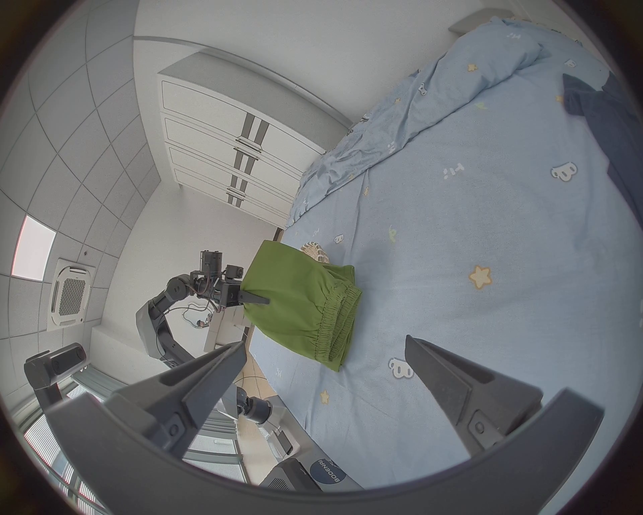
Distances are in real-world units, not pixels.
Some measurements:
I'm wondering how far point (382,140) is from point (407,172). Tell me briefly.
Close to 20.4 centimetres.
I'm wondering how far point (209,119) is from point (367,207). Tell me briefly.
Close to 149.2 centimetres.
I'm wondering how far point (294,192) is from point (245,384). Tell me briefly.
Close to 319.8 centimetres.
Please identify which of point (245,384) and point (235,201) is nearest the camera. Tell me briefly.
Point (235,201) is closer to the camera.
